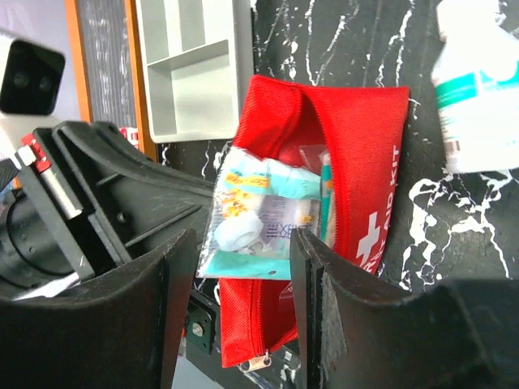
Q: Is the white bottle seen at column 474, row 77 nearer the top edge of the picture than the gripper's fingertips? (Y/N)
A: Y.
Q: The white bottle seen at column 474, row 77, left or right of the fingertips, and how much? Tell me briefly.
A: Roughly 12.4 cm to the right.
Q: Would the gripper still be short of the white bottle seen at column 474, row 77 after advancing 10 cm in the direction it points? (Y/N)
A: N
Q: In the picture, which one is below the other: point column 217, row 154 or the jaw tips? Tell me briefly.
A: In the picture, the jaw tips are below point column 217, row 154.
